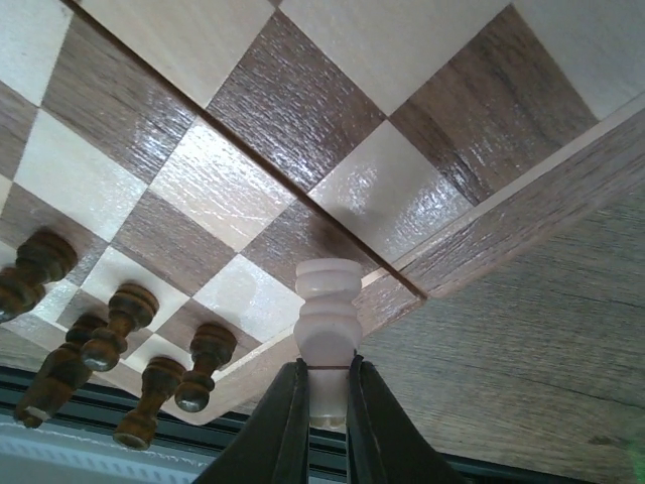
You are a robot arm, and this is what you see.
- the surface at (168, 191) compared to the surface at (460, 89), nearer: the surface at (460, 89)
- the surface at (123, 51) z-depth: 84 millimeters
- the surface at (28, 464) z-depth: 331 millimeters
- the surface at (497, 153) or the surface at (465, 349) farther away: the surface at (465, 349)
